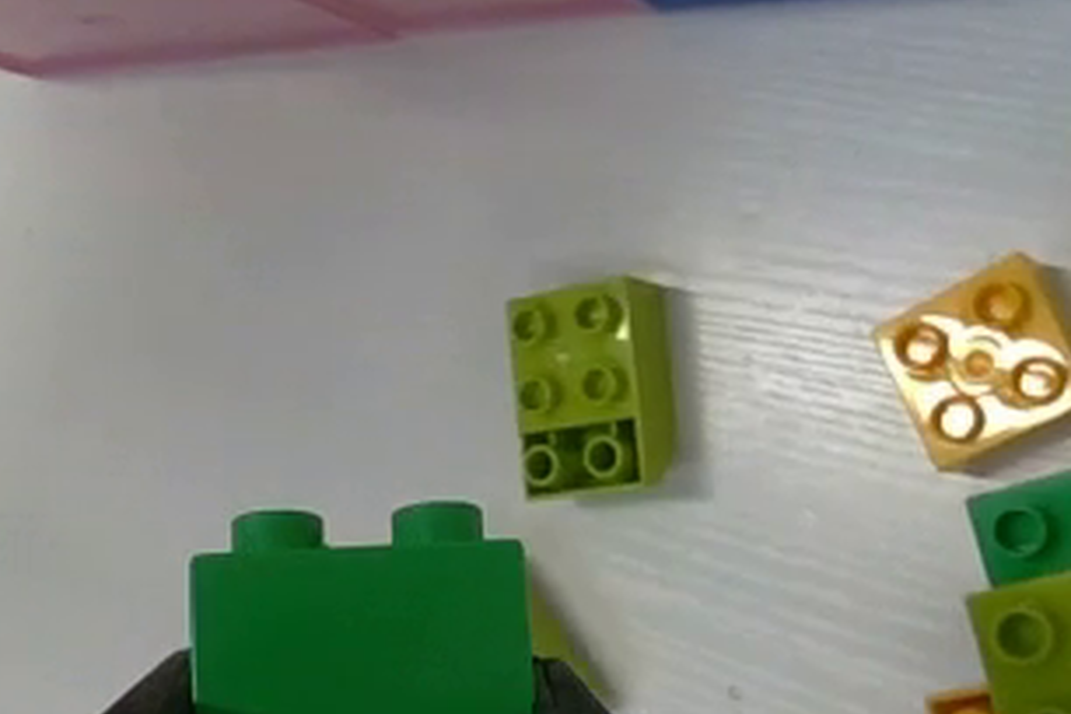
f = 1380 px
Q: Which is the smaller physical object here, the dark green lego @ [358, 645] or the lime lego @ [593, 383]?
A: dark green lego
Q: The dark green lego @ [358, 645] is staying where it is; to get the lime lego @ [593, 383] there, must it go farther from the camera or closer to it?
A: closer
Q: For the dark green lego @ [358, 645] to reach the small orange lego @ [988, 355], which depth direction relative to the camera is needed: farther or closer?
A: farther
Q: Compared with the dark green lego @ [358, 645], is the small orange lego @ [988, 355] further right or left in the photo?
A: right
Q: If the robot picked up the lime lego @ [593, 383], which way would it have to carry it in the image to reach the dark green lego @ [358, 645], down or up?
A: down
Q: right or left: where does the lime lego @ [593, 383] have to go to get to the small orange lego @ [988, 355]?
A: right
Q: Is the small orange lego @ [988, 355] down or up from the dark green lego @ [358, 645], going by the image?
A: up
